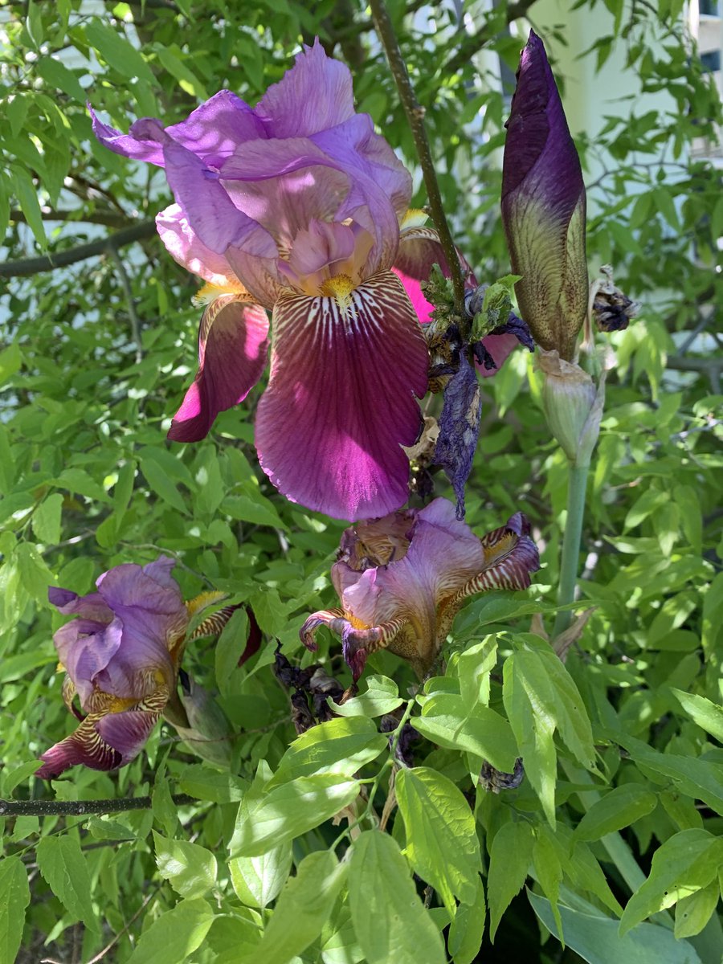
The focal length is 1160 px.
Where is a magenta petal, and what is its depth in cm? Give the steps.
Location: (344, 399)
Edge pixels: (328, 515), (365, 281)
Span in the image = √((365 - 328)² + (515 - 281)²) = 237 px
Physical span ≈ 6.0 cm
Distance from the camera = focal length · physical span / span in the image = 1160 · 6.0 / 237 = 29.4 cm
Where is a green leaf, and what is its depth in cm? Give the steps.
Location: (545, 714)
Edge pixels: (529, 633), (553, 826)
Span in the image = √((553 - 529)² + (826 - 633)²) = 194 px
Physical span ≈ 4.5 cm
Distance from the camera = focal length · physical span / span in the image = 1160 · 4.5 / 194 = 26.9 cm
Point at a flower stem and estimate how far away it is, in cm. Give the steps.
Location: (572, 543)
Edge pixels: (558, 635), (579, 466)
Span in the image = √((579 - 558)² + (635 - 466)²) = 170 px
Physical span ≈ 5.0 cm
Distance from the camera = focal length · physical span / span in the image = 1160 · 5.0 / 170 = 34.1 cm
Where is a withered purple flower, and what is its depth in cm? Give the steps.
Location: (416, 582)
Edge pixels: (300, 637), (528, 525)
Span in the image = √((528 - 300)² + (637 - 525)²) = 254 px
Physical span ≈ 6.8 cm
Distance from the camera = focal length · physical span / span in the image = 1160 · 6.8 / 254 = 31.1 cm
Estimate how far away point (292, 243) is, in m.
0.305
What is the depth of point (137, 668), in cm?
34.6
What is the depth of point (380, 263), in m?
0.314
